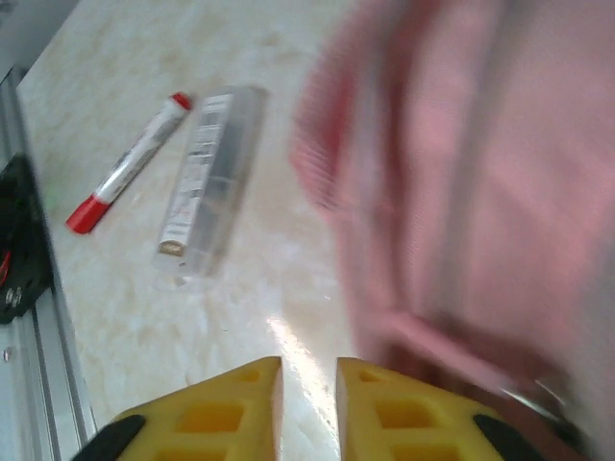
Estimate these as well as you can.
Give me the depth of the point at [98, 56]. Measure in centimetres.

roughly 41.2 centimeters

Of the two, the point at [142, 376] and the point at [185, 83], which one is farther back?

the point at [185, 83]

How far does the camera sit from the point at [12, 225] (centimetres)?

roughly 35.3 centimeters

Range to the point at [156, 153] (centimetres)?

roughly 30.3 centimeters

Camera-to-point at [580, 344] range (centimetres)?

roughly 12.7 centimeters

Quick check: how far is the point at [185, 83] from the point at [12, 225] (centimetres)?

roughly 21.7 centimeters

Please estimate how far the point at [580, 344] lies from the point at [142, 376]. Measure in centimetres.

roughly 23.5 centimeters

